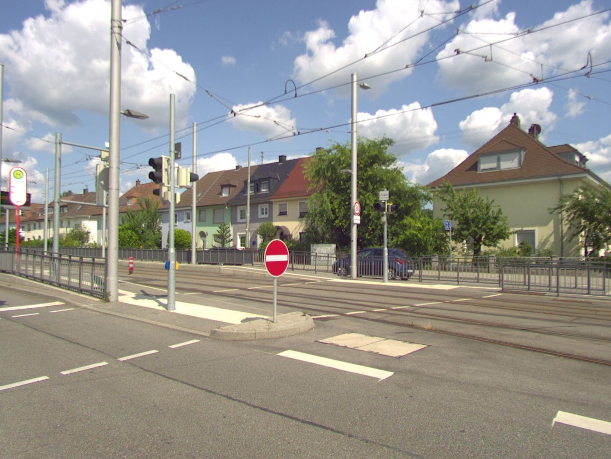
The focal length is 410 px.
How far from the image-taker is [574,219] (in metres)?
25.1

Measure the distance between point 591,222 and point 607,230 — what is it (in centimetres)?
128

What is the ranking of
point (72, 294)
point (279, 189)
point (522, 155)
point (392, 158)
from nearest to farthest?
point (72, 294) → point (522, 155) → point (392, 158) → point (279, 189)

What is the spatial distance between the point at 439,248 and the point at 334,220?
8.28m

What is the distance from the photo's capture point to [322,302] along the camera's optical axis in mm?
10279

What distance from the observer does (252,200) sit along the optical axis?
4337 cm

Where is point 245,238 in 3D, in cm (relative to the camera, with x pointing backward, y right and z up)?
(-4463, -656, -98)

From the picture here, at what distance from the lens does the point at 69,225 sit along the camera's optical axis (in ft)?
227

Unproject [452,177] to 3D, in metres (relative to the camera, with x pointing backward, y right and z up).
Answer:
(-33.00, 11.30, 3.90)

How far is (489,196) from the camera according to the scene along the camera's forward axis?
3099cm

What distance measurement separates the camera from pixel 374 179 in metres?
30.6

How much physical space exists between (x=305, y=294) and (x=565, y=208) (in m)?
23.2

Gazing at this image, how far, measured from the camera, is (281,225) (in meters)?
41.6

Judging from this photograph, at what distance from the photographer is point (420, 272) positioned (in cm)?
1664

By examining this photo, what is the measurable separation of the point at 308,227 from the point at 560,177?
1697 centimetres

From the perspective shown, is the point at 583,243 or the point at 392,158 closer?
the point at 583,243

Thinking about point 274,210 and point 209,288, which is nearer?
point 209,288

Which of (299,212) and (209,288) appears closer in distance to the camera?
(209,288)

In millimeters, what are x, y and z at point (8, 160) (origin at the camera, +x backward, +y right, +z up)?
(-17069, -12755, 2899)

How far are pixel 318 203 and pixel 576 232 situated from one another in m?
19.8

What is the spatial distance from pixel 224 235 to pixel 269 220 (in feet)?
16.0

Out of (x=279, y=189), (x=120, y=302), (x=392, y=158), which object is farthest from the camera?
(x=279, y=189)

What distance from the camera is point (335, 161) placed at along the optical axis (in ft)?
104
